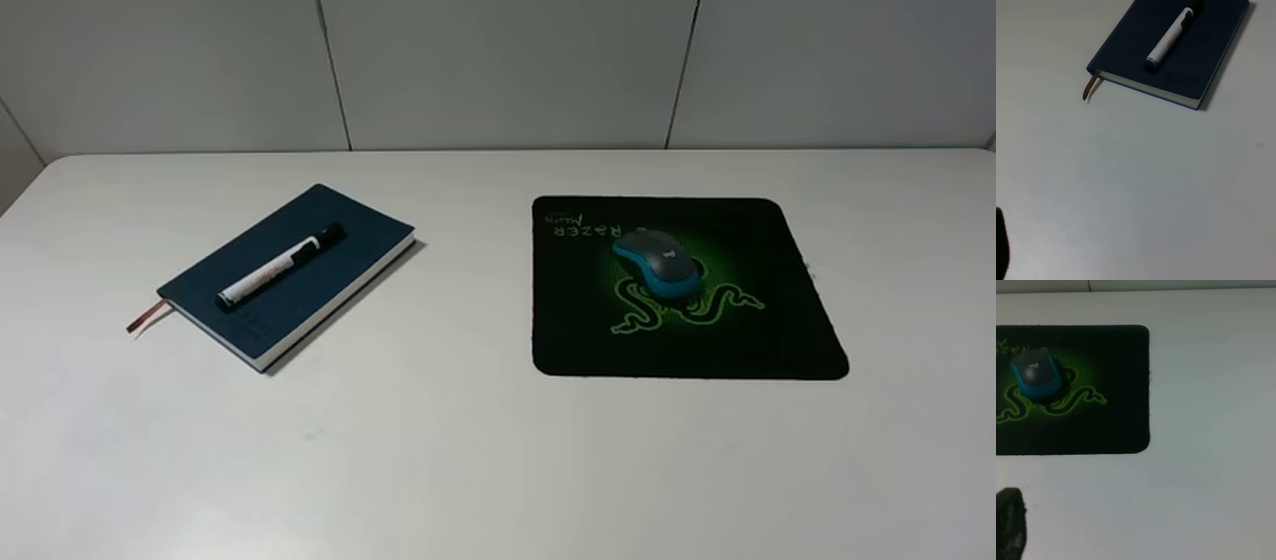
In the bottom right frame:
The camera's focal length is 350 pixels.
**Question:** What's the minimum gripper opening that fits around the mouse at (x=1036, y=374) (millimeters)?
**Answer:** About 53 millimeters across.

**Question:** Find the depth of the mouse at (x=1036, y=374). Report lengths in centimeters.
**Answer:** Its depth is about 45 centimeters.

